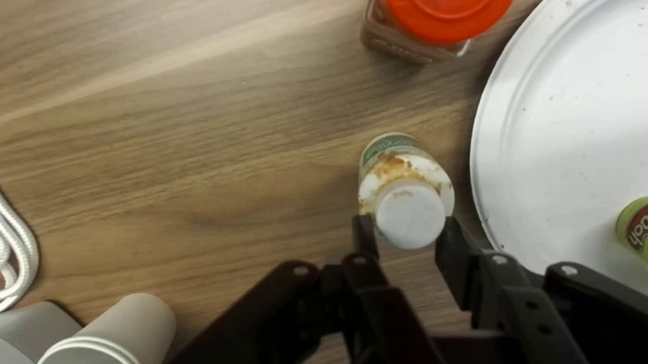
The estimated distance from the surface at <426, 121> to the surface at <332, 274> is 14.1 centimetres.
The estimated distance from the surface at <162, 80> to the surface at <55, 6> is 7.0 centimetres.
The estimated distance from the surface at <379, 318> to the surface at <63, 86> is 24.7 centimetres.
The surface at <332, 274> sits 12.7 centimetres from the camera.
The surface at <55, 6> lies at roughly 23.6 centimetres from the camera.
Of the surface at <63, 86> and the surface at <379, 318>, the more distant from the viewpoint is the surface at <63, 86>.
